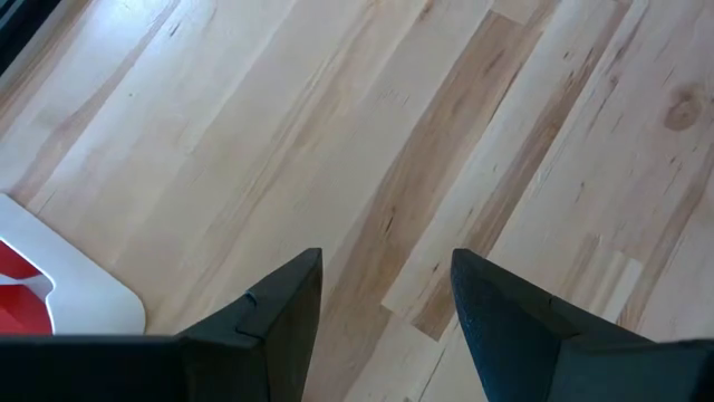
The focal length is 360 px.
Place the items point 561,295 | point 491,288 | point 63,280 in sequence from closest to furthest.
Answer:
1. point 491,288
2. point 63,280
3. point 561,295

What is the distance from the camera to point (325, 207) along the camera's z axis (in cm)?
25.8

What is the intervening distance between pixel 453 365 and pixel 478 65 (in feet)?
0.69

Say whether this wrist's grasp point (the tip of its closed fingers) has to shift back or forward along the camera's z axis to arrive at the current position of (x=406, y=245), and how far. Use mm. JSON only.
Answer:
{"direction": "forward", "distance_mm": 139}

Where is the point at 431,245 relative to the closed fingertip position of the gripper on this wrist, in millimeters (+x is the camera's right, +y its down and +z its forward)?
(39, 9, 138)

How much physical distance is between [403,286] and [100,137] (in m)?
0.26

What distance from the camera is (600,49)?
0.26 m

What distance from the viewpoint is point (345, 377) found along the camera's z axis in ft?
0.78

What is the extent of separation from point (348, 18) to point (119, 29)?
0.628ft

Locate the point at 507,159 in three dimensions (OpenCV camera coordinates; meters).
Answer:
(0.103, -0.032, 0.253)

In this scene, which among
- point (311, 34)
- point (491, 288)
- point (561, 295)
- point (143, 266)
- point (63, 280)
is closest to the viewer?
point (491, 288)

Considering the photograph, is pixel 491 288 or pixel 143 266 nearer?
pixel 491 288

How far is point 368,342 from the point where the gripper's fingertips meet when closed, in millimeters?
149

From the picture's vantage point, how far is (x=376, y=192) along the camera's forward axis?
0.842 ft

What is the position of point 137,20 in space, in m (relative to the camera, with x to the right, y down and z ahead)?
(-0.185, -0.153, 0.297)

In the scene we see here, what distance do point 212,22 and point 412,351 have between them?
0.963 ft

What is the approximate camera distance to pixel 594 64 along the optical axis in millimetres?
259

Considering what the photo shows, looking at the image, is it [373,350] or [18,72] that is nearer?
[373,350]

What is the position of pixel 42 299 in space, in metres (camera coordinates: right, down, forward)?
(-0.228, 0.069, 0.258)

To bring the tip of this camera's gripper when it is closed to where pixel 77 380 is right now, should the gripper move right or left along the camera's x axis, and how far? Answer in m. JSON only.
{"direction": "left", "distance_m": 0.037}

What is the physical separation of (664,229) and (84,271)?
38.4cm

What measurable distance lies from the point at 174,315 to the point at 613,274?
29.9 centimetres

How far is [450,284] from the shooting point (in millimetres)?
242

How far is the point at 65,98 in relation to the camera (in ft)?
0.95

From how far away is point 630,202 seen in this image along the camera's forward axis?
241mm

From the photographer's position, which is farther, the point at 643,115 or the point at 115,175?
the point at 115,175

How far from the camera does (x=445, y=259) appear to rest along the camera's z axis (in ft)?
0.80
